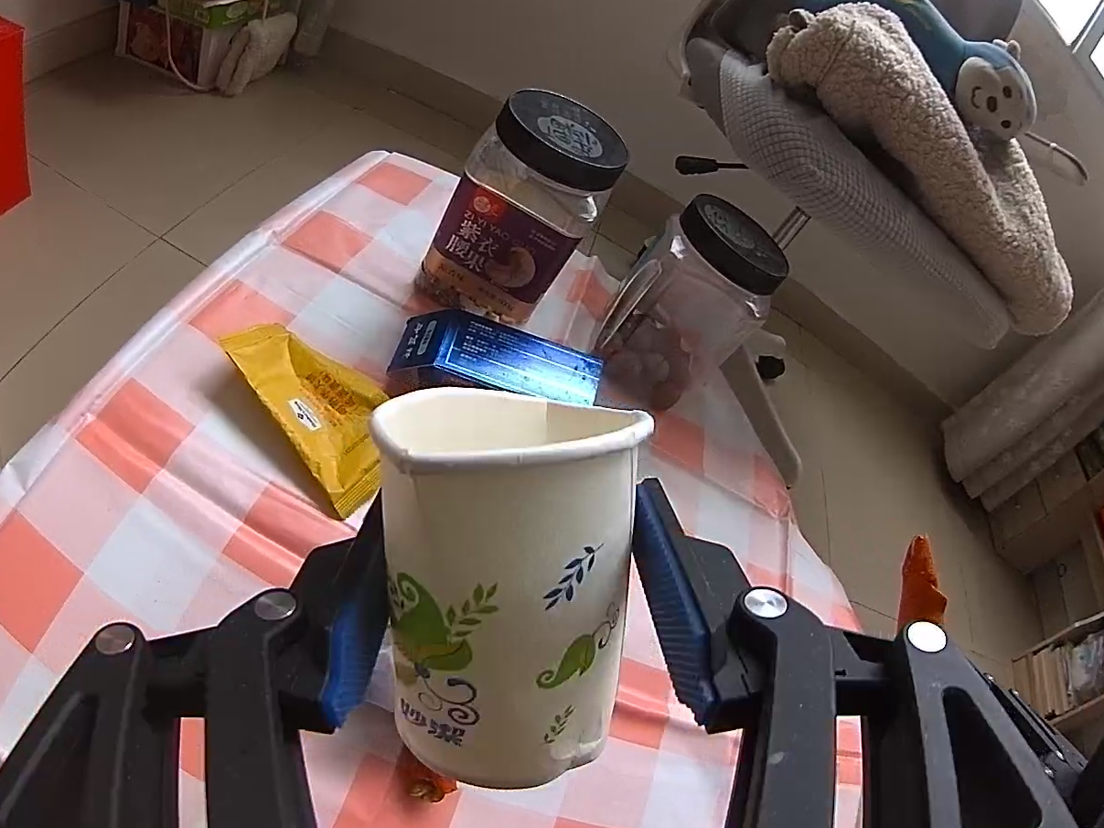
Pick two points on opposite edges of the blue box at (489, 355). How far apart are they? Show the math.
Actual size ≈ 14.1 cm
Edges: (396, 350), (602, 362)
Size in the image = √((602 − 396)² + (362 − 350)²) = 206 px
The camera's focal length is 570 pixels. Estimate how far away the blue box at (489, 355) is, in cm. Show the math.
Depth = focal length × actual size / size in the image = 570 × 14.1 / 206 = 39.0 cm
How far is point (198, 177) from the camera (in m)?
0.79
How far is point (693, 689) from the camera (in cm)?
6.9
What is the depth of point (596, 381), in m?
0.38
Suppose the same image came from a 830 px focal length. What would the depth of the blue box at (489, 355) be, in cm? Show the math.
Depth = focal length × actual size / size in the image = 830 × 14.1 / 206 = 56.8 cm
